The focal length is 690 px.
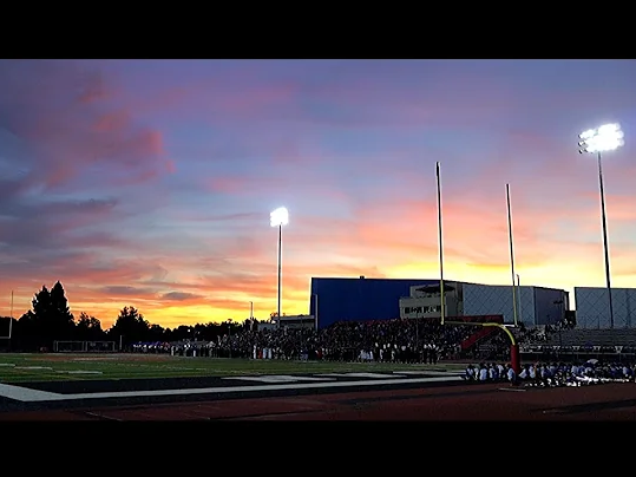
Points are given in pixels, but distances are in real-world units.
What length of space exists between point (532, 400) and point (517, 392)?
2.18 m

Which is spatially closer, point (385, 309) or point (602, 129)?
point (602, 129)

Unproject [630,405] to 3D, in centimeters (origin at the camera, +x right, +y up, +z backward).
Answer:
(634, -339, -1414)

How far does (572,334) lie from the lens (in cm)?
4309

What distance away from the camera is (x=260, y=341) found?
52.9m

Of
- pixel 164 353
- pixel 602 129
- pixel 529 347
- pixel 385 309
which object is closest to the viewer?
pixel 602 129

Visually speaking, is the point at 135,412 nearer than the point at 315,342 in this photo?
Yes

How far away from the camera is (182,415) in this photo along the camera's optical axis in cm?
1167

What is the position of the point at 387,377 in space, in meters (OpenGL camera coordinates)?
(2.34, -4.66, -23.16)

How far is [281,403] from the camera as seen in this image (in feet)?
45.7

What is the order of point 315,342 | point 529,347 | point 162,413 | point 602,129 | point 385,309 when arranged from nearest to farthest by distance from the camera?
point 162,413
point 602,129
point 529,347
point 315,342
point 385,309

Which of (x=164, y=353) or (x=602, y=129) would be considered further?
(x=164, y=353)

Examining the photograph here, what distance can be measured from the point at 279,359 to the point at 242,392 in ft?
83.7

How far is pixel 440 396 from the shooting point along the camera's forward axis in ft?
52.6

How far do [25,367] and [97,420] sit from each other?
63.1 feet

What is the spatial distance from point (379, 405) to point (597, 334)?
32.5 m

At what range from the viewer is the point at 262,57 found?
26.8 ft

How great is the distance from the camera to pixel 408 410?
12.8 m

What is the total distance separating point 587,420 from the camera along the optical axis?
11207 millimetres

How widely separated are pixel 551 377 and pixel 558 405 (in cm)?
550

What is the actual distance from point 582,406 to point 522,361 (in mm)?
24144

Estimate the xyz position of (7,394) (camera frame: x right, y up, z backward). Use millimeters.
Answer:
(-6901, -3478, -15045)

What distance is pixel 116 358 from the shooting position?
146ft
